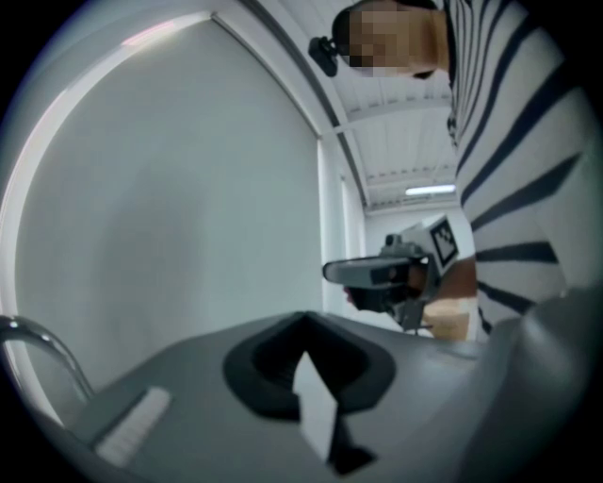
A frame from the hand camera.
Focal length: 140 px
Question: Depth reading at the surface at (257, 288)?
(A) 86.9 centimeters (B) 55.1 centimeters
Answer: B

Question: What depth would a depth sensor at the camera report for the surface at (210, 156)?
(A) 39.5 centimeters (B) 85.3 centimeters
Answer: A

Question: which of the surface at (334, 147) and the surface at (231, 294) does the camera see from farther away
(A) the surface at (231, 294) (B) the surface at (334, 147)
Answer: B

